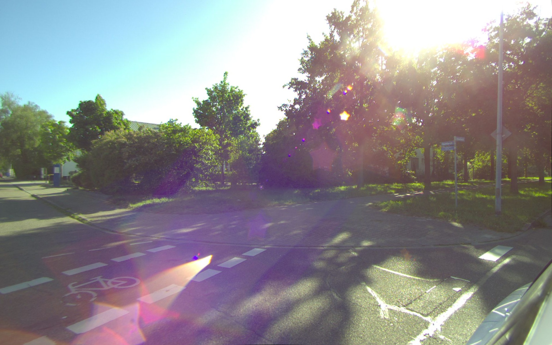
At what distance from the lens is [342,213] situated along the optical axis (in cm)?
969

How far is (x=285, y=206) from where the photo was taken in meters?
11.4

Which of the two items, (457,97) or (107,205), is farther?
(457,97)

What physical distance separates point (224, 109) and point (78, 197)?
14.0 metres

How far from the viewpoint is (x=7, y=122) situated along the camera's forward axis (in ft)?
161

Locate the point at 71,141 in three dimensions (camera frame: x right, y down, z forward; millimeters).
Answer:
(-13301, -1794, 18929)

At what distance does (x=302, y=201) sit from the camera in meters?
12.8

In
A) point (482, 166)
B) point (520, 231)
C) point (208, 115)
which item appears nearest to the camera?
point (520, 231)

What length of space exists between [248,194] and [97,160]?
7.57 m

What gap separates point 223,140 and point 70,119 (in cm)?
1189

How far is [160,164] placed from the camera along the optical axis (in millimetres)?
15096

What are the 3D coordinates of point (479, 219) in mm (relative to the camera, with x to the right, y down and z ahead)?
(6250, 1452, 8587)

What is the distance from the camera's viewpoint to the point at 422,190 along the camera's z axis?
20775 mm

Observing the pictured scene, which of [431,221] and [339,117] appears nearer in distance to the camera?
[431,221]

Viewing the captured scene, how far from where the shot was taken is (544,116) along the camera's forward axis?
1702 centimetres

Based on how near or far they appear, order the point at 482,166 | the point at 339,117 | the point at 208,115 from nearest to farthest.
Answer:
the point at 339,117 → the point at 208,115 → the point at 482,166

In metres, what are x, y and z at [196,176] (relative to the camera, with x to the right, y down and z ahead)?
(-4.11, 0.39, 15.50)

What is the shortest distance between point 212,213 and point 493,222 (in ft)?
27.7

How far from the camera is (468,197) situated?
14181 mm

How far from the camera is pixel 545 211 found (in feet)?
34.5

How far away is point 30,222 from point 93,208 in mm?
2721

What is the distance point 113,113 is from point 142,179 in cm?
834

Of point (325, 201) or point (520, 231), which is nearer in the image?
point (520, 231)
